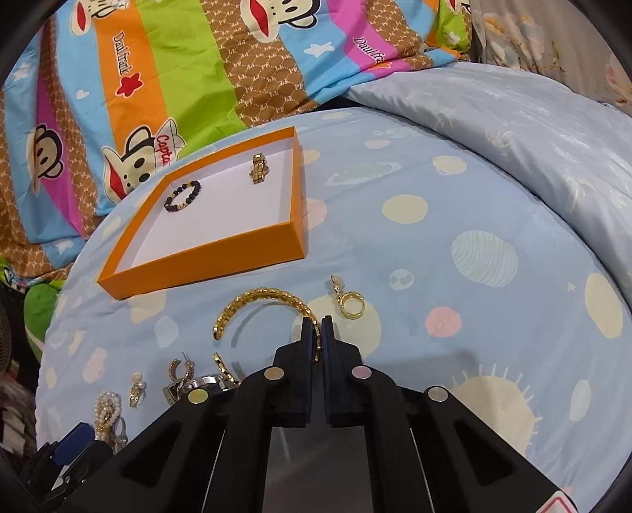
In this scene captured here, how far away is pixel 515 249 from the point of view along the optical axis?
12.8 centimetres

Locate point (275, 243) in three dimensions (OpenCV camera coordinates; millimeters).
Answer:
(-27, -14, 152)

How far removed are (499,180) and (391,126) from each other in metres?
0.177

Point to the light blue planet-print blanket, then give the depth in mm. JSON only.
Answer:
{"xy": [454, 205], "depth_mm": 165}

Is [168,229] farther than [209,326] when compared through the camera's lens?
Yes

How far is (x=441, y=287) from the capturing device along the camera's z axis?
12.7 centimetres

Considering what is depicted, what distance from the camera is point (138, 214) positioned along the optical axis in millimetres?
241

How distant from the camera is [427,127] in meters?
0.263

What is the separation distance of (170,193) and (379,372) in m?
0.363

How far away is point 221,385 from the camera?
4.52 inches

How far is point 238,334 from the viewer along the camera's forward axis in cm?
13.8

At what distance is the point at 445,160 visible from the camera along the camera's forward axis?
208 mm

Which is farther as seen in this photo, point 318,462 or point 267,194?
point 267,194

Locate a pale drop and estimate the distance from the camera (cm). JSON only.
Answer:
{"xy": [337, 283], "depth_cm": 14.2}

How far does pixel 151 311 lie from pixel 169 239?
0.097 meters

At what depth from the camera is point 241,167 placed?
29.8cm

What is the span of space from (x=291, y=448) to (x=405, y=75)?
592 mm

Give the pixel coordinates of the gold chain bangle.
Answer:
(249, 296)

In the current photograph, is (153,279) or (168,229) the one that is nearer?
(153,279)

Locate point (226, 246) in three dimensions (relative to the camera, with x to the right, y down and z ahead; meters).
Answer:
(-0.058, -0.013, 0.149)
